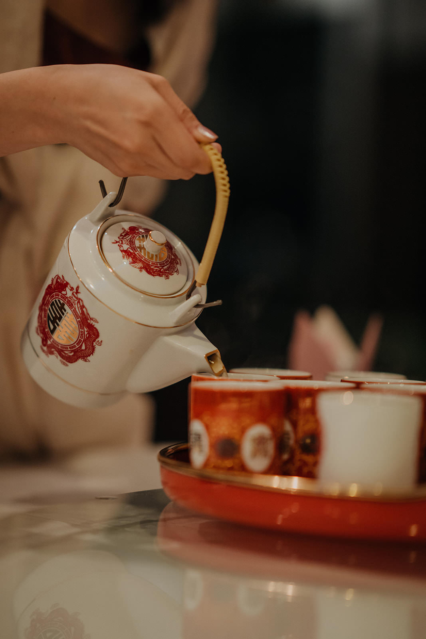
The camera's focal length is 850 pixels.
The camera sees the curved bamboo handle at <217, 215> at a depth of 60.9 cm.
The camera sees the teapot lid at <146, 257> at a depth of 62.4 cm.
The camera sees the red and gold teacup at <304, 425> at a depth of 58.7 cm.
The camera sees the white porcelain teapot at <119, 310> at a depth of 59.8 cm.
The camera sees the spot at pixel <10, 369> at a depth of 90.2 cm.
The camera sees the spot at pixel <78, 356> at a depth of 62.6 cm.
